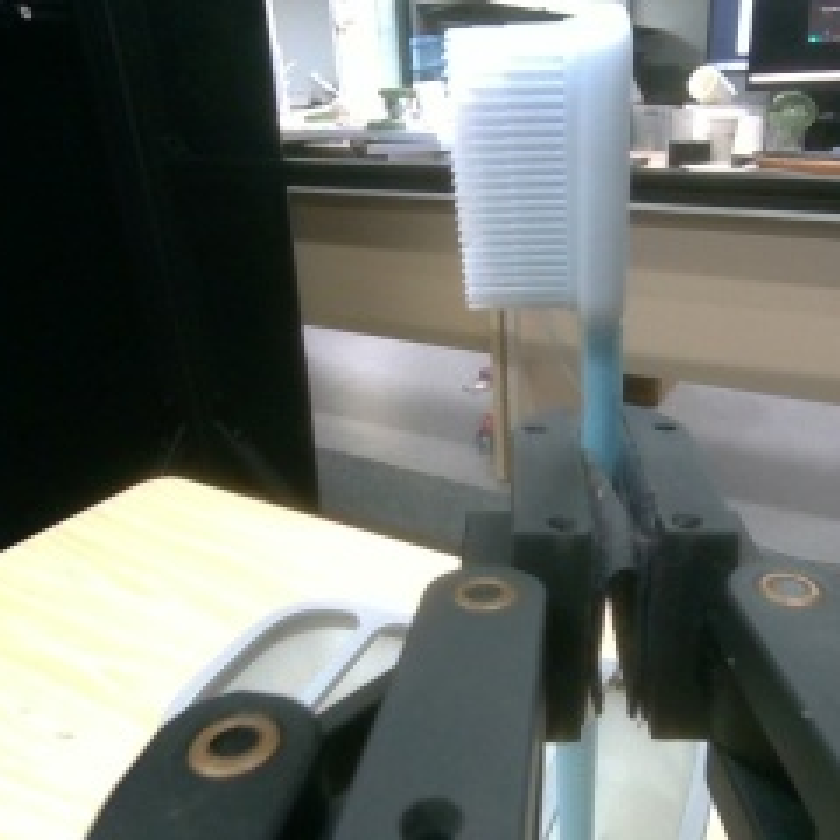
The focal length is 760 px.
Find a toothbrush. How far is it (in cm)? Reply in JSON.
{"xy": [537, 75], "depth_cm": 8.2}
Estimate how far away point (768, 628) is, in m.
0.066
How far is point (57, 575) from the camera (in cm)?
46.6
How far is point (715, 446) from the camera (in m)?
2.111
